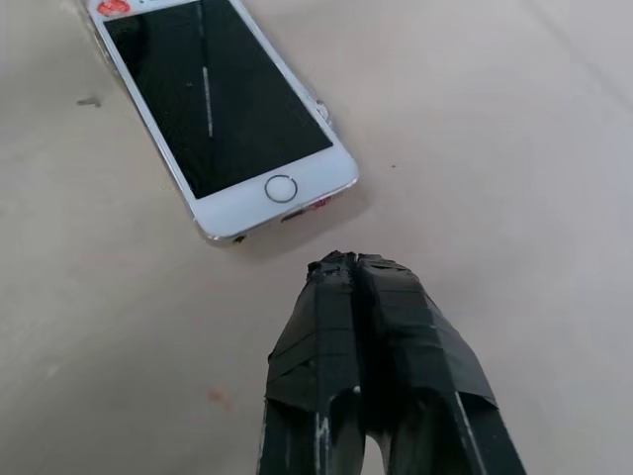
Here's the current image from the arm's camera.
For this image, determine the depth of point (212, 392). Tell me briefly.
Point (212, 392) is at a depth of 10.9 cm.
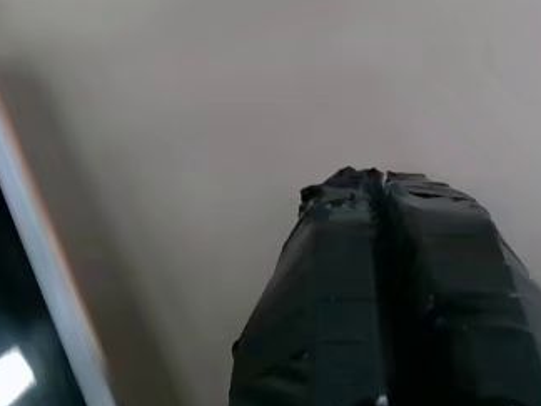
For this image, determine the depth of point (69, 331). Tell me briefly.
Point (69, 331) is at a depth of 9.4 cm.
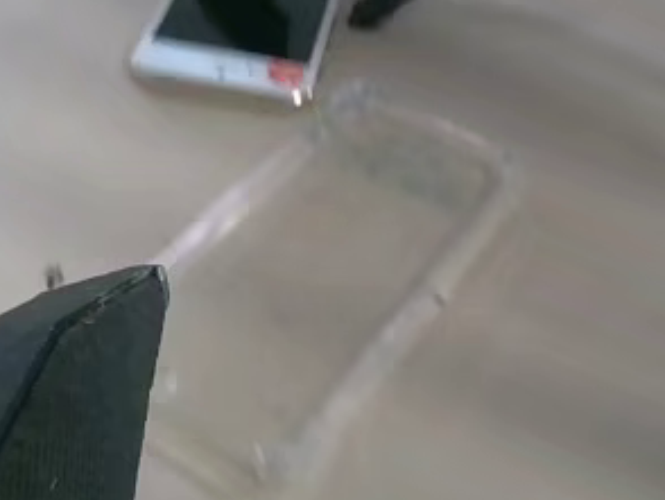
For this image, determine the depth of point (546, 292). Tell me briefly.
Point (546, 292) is at a depth of 22.1 cm.
